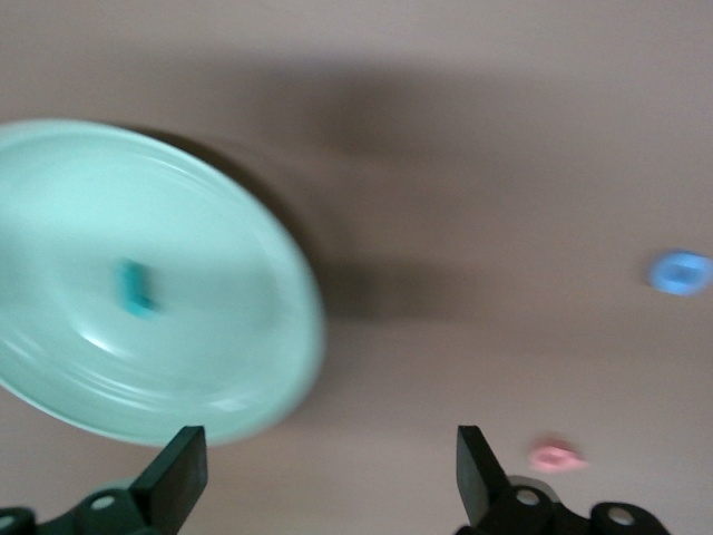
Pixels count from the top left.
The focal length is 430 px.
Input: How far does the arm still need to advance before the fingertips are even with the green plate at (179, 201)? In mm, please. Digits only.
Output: 55
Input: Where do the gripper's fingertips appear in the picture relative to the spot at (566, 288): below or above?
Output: below
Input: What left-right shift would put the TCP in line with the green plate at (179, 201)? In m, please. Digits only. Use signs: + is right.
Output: -0.078
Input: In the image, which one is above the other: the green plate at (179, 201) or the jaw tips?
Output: the green plate at (179, 201)
